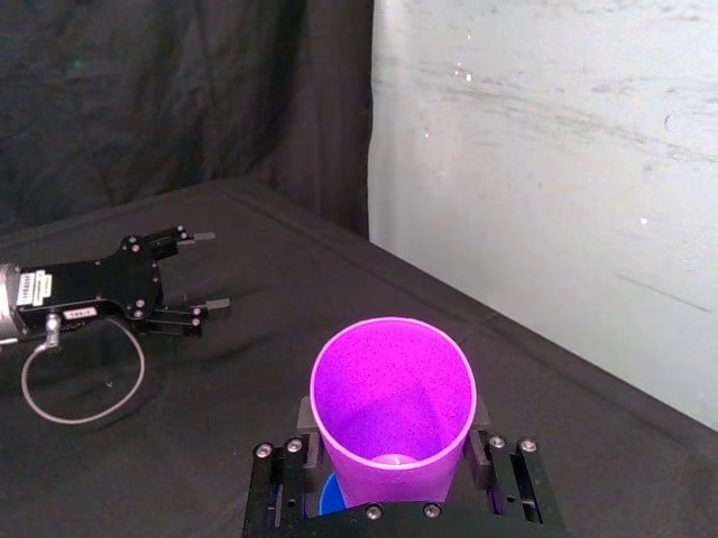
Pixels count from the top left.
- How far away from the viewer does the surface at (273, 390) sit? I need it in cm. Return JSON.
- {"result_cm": 40.1}
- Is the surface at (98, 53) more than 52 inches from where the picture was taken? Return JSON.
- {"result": false}
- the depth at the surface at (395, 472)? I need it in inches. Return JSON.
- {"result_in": 5.6}
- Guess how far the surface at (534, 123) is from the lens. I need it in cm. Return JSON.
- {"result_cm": 65.7}
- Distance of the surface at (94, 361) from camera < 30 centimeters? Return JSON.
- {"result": false}
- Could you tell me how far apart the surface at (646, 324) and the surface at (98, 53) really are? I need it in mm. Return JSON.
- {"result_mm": 881}
